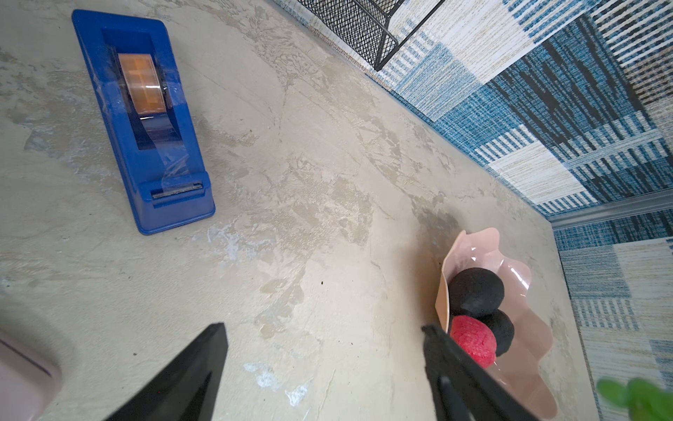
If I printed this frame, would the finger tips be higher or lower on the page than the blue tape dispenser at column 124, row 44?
The finger tips are lower in the frame.
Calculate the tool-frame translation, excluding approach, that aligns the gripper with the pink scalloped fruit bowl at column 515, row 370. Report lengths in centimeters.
Move the gripper 29.1 centimeters to the right and 28.0 centimeters down.
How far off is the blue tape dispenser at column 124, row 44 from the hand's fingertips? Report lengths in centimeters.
About 24.5 centimeters straight-line.
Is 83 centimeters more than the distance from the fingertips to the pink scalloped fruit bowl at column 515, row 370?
Yep.
